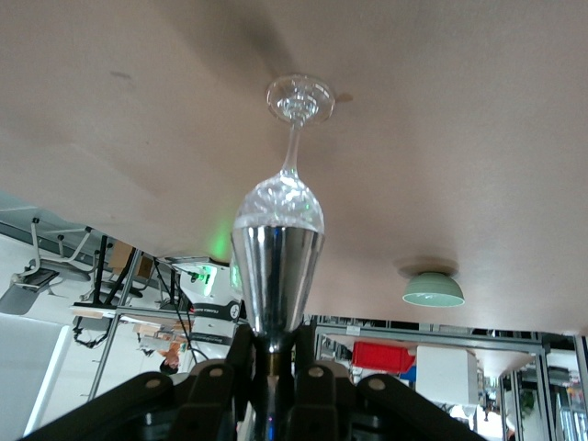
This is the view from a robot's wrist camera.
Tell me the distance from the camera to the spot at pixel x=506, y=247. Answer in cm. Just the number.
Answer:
61.8
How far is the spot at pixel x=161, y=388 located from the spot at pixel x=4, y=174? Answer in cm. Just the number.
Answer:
70.1
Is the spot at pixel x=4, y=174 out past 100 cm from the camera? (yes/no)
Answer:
No.
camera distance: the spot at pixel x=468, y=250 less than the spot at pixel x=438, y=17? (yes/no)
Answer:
No.
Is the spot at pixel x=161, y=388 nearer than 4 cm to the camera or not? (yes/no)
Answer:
No.
